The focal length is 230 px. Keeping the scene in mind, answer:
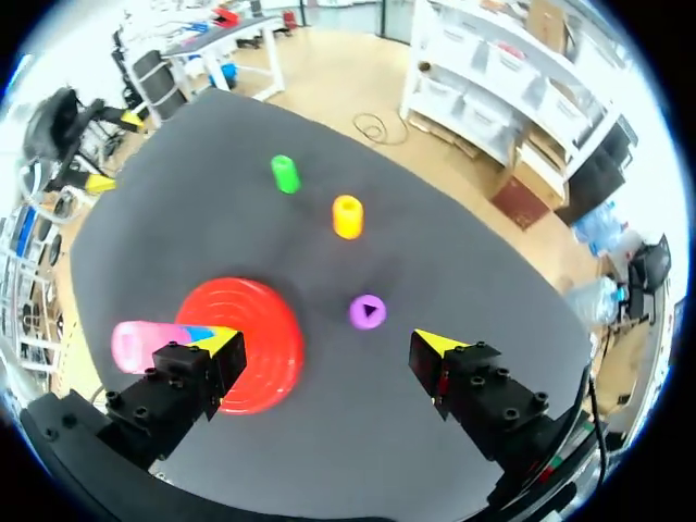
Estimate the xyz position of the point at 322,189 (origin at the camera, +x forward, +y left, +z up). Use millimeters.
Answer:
(315, 18, 90)

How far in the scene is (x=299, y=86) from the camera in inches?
63.18

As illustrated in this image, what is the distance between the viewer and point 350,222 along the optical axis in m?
0.259

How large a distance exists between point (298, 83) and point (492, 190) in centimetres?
180.1

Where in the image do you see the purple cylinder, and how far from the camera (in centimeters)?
(367, 311), 21.5 centimeters

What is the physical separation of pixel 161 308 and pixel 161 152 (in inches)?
14.65

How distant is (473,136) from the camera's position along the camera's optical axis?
3.739 feet

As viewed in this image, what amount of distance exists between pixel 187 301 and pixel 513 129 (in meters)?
1.793

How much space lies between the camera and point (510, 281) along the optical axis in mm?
252

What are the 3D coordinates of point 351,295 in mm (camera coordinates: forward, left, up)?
(265, -19, -48)

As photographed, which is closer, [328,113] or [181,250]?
[181,250]

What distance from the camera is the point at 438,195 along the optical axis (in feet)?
0.993

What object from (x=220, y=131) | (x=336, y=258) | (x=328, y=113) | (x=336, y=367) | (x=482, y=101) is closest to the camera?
(x=336, y=367)

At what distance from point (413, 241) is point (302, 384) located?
0.220m

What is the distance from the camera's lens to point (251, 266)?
28.3 centimetres

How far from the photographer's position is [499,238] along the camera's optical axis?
0.274 metres

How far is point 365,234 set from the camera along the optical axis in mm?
289

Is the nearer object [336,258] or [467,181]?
[336,258]
